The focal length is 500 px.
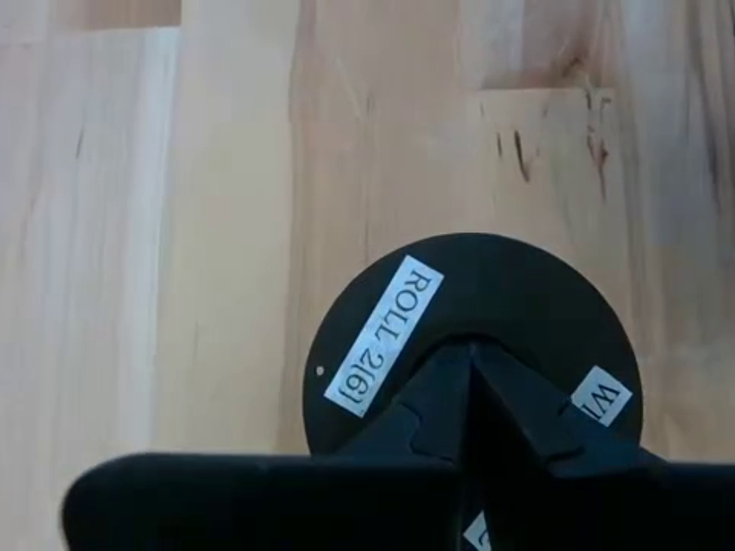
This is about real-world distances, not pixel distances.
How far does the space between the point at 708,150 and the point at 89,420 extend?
0.18 metres

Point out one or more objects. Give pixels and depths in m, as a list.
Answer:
- black round puck (527, 320): 0.110 m

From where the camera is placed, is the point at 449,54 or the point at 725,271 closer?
the point at 725,271

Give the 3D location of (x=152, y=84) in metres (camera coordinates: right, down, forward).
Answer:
(-0.064, -0.057, 0.154)

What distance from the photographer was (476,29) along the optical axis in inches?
5.67

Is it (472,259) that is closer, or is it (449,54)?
(472,259)

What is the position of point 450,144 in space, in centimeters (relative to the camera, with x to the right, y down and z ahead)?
(2.4, -3.7, 13.9)

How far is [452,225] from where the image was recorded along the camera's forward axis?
5.30 inches

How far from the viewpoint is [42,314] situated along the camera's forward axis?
145mm

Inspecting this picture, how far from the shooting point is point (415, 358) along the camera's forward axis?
0.360 ft

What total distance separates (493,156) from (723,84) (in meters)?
0.07

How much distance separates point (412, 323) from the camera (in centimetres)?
11.1

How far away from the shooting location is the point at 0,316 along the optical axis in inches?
5.77

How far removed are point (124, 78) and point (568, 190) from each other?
135 millimetres

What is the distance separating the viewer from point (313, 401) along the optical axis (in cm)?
11.6

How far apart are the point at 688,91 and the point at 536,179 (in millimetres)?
51

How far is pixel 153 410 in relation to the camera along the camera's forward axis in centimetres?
13.6
